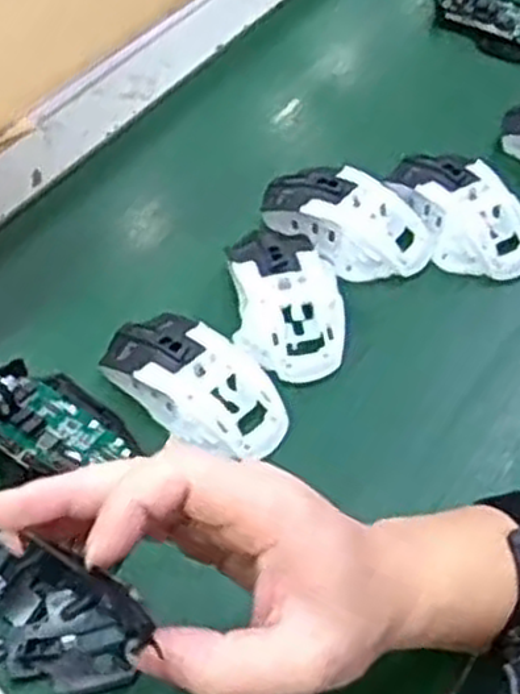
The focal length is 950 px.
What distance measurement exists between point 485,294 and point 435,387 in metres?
0.076

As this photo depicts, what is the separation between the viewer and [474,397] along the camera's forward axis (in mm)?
547

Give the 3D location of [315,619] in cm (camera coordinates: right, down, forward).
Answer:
(1.9, 9.5, 32.3)

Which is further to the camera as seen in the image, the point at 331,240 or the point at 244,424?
the point at 331,240

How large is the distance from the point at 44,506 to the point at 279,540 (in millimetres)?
81

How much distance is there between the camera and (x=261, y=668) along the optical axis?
1.034 ft

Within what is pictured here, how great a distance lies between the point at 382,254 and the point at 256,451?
0.158 metres

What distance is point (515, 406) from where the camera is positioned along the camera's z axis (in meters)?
0.545

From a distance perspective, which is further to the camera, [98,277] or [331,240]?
[98,277]

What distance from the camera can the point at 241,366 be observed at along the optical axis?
528 millimetres

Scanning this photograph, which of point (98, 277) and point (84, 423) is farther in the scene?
point (98, 277)

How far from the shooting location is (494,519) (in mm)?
394

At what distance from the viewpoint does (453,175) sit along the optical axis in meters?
0.608

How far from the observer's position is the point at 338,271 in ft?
1.966

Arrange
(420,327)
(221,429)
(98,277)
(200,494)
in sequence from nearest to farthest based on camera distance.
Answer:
(200,494) < (221,429) < (420,327) < (98,277)

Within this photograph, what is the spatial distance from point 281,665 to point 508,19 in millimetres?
600

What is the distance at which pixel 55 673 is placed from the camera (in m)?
0.432

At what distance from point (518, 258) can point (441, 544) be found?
0.266m

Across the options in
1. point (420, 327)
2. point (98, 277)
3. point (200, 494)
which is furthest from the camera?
point (98, 277)

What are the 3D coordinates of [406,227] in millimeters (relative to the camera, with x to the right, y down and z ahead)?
(92, -75, 603)

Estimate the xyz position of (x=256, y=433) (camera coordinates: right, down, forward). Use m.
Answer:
(-0.002, 0.048, 0.516)

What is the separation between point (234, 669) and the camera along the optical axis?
0.313 m
